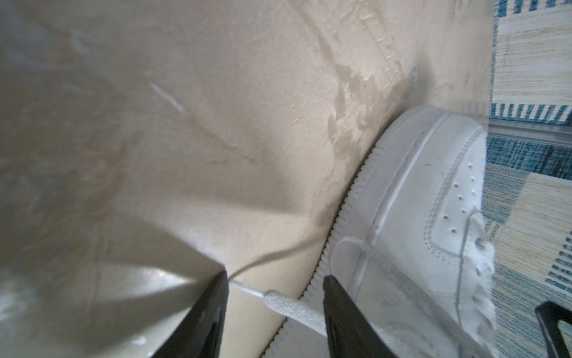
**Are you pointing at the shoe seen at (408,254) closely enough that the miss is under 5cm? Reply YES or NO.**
NO.

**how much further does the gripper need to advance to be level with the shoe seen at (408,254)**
The shoe seen at (408,254) is 1.9cm ahead.

